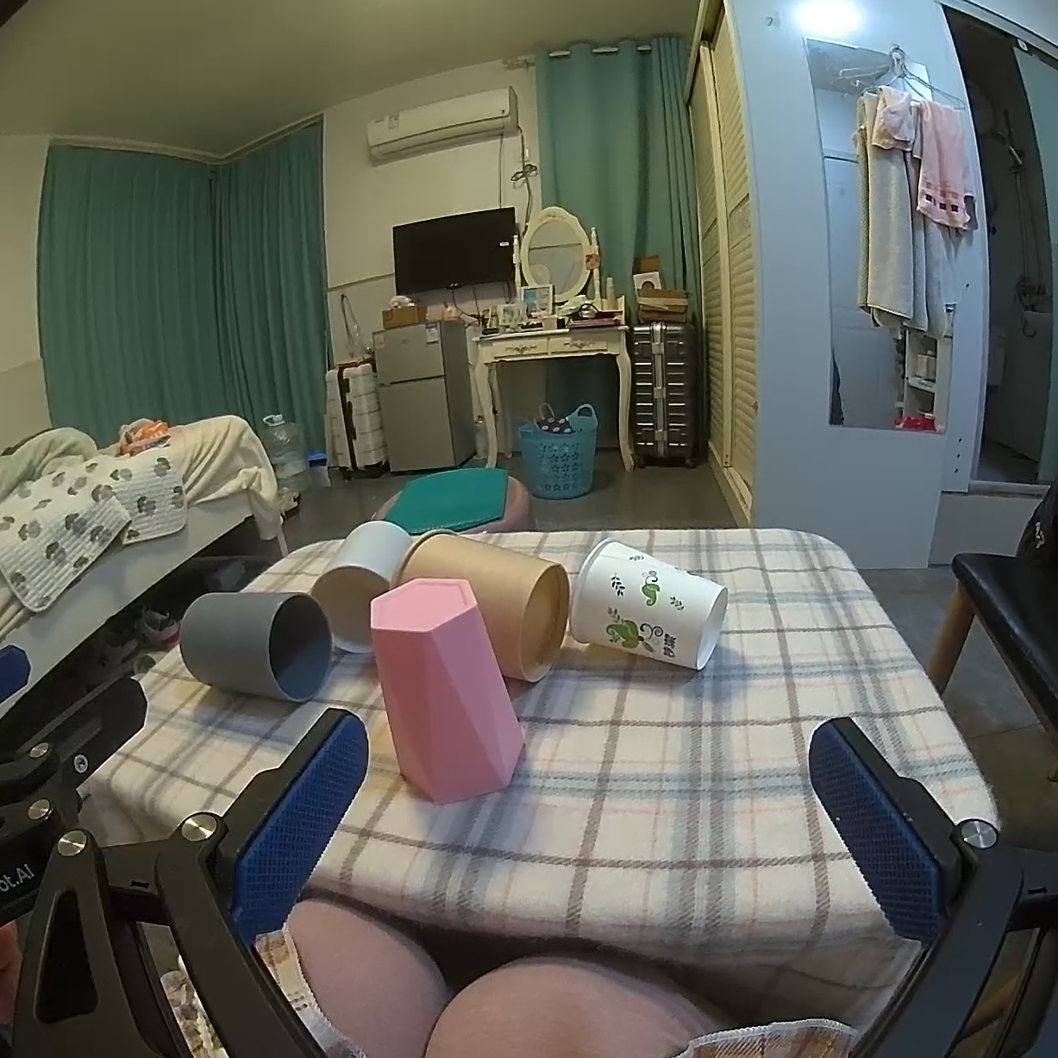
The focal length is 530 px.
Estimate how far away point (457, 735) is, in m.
0.22
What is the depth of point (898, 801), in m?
0.07
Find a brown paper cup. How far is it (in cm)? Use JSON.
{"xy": [522, 591], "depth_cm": 28.5}
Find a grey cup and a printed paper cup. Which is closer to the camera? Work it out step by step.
Grey cup: at (248, 642), depth ≈ 27.3 cm
Printed paper cup: at (632, 599), depth ≈ 30.7 cm
Compare the depths: 27.3 < 30.7
Closer: grey cup
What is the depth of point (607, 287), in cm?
253.9
